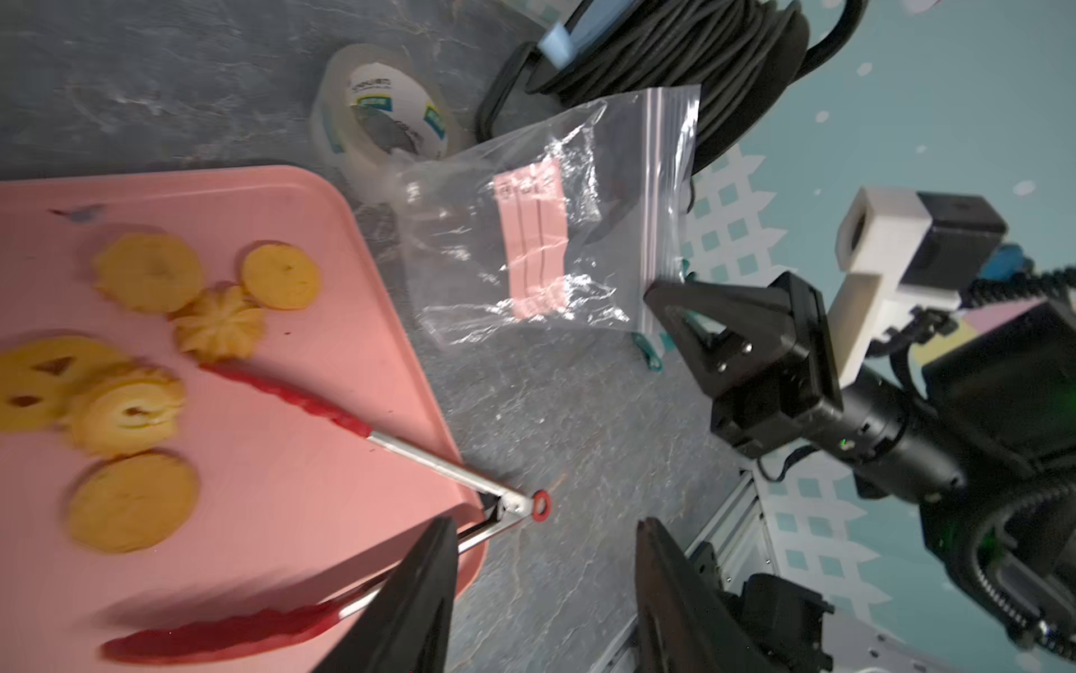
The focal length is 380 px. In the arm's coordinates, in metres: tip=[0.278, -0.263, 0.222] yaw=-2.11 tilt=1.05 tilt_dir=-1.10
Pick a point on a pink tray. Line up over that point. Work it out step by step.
Pink tray: pixel (315, 508)
Going straight down, the gripper lands at: (320, 502)
Gap right in the picture ≈ -0.003 m
Gap up in the picture ≈ -0.003 m
Picture right, in the arm's axes = (cos(yaw), sin(yaw)) = (cos(-2.11), sin(-2.11)) = (-0.513, -0.858)
Picture up, in the arm's axes = (-sin(yaw), cos(yaw)) = (0.858, -0.513)
Move = gap right × picture right + gap up × picture up = -0.003 × (-0.513, -0.858) + (-0.003) × (0.858, -0.513) = (-0.001, 0.004) m
Target = tip + move = (0.278, -0.263) + (-0.001, 0.004) = (0.277, -0.259) m
Length of the move = √((-0.001)² + 0.004²) = 0.004 m
Lined up to begin with (within 0.02 m)? 0.004 < 0.02, so yes
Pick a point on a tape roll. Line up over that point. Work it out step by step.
Tape roll: pixel (379, 108)
Going straight down, the gripper lands at: (320, 502)
Gap right in the picture ≈ -0.013 m (as if seen from straight overhead; perspective puts the point's pixel right of the landing spot)
Gap up in the picture ≈ 0.290 m
Picture right, in the arm's axes = (cos(yaw), sin(yaw)) = (cos(-2.11), sin(-2.11)) = (-0.513, -0.858)
Picture up, in the arm's axes = (-sin(yaw), cos(yaw)) = (0.858, -0.513)
Move = gap right × picture right + gap up × picture up = -0.013 × (-0.513, -0.858) + 0.290 × (0.858, -0.513) = (0.255, -0.138) m
Target = tip + move = (0.278, -0.263) + (0.255, -0.138) = (0.533, -0.401) m
Length of the move = √(0.255² + (-0.138)²) = 0.290 m
Lined up to begin with (within 0.02 m)? 0.290 ≥ 0.02, so no
